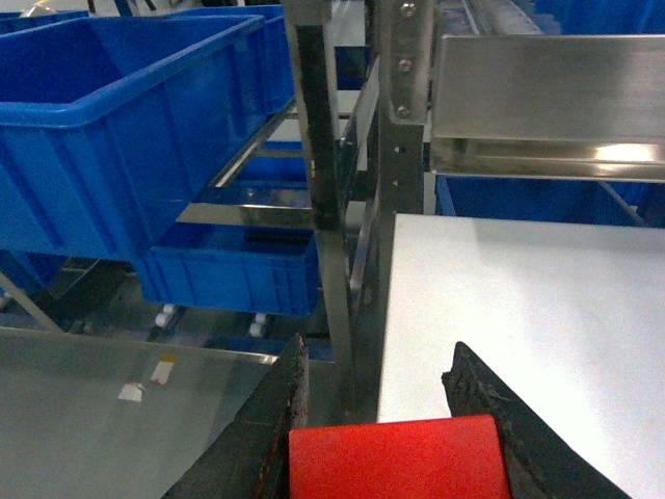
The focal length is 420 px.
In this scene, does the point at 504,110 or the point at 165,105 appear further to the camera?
the point at 165,105

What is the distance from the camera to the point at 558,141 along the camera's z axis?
12.51 inches

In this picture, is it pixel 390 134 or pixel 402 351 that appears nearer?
pixel 402 351

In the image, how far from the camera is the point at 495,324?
13.16 inches

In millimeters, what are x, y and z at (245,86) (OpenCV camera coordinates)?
(-158, -287, 694)

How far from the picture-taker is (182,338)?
918 mm

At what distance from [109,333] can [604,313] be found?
0.962 m

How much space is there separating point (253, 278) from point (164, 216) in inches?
16.37

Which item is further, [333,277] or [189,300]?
[189,300]

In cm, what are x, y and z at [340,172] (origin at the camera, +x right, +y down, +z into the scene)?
(0.0, -10.8, 52.3)

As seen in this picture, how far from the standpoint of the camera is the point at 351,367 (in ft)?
2.793

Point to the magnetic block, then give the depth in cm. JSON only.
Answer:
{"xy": [394, 457], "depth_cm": 6.4}

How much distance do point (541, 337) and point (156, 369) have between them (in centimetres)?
110.2

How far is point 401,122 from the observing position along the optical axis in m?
0.471

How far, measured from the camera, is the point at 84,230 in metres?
0.427

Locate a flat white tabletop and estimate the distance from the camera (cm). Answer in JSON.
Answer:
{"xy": [519, 313], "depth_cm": 34.0}

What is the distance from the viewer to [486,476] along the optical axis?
0.073 metres

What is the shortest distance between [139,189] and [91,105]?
0.098 m

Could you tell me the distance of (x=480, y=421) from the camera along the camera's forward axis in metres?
0.076
